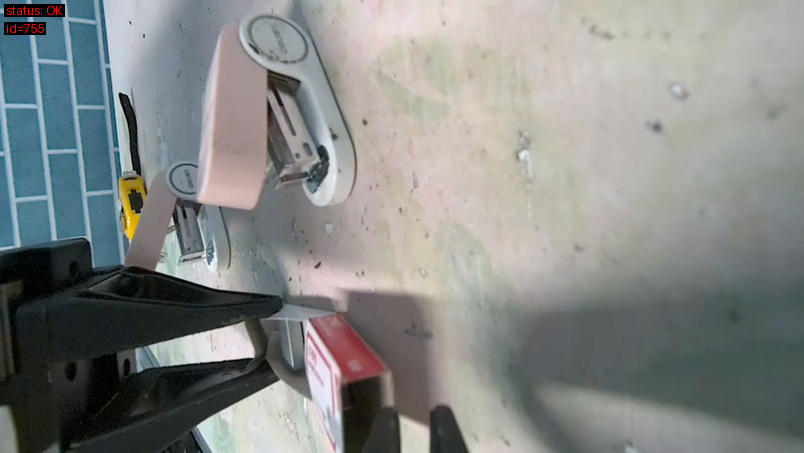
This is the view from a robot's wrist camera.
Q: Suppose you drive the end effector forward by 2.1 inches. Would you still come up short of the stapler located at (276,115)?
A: Yes.
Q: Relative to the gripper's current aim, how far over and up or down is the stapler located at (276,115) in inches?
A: For a straight-on approach to the stapler located at (276,115), shift the end effector 1.6 inches to the left and 1.7 inches up.
